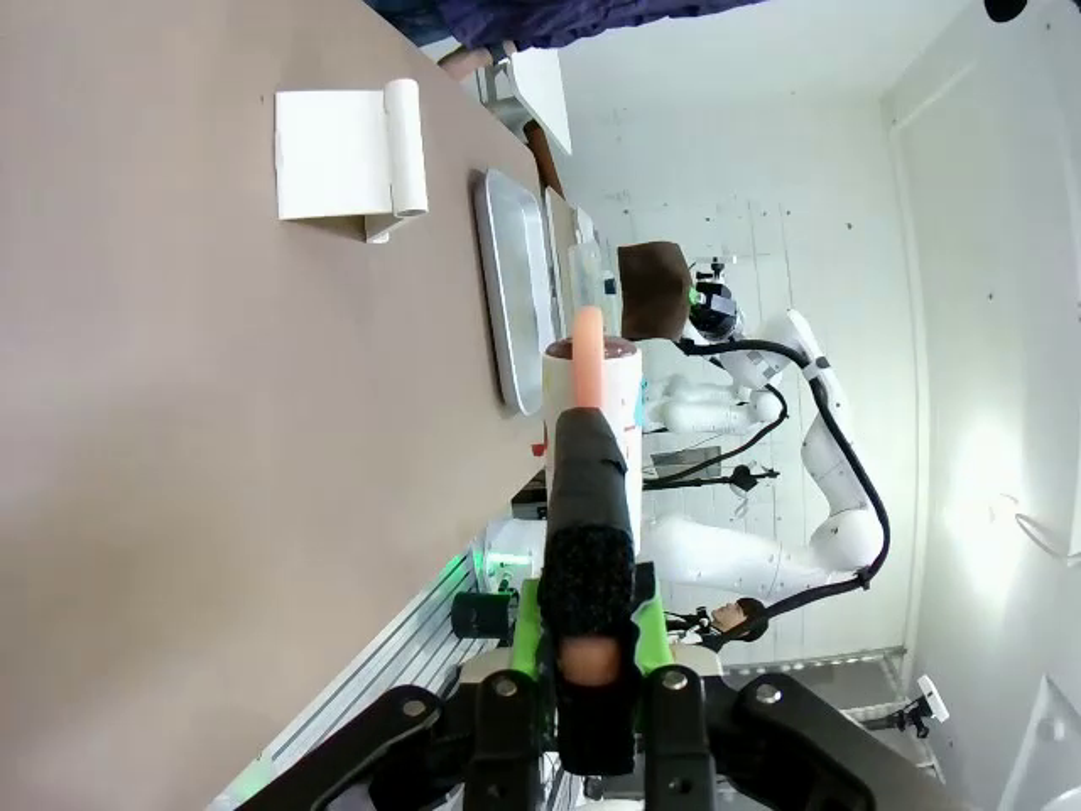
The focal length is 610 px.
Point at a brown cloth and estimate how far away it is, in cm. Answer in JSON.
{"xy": [654, 274], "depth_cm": 93.7}
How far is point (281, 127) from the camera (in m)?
0.387
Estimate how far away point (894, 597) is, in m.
3.577
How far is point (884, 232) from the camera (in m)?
3.282
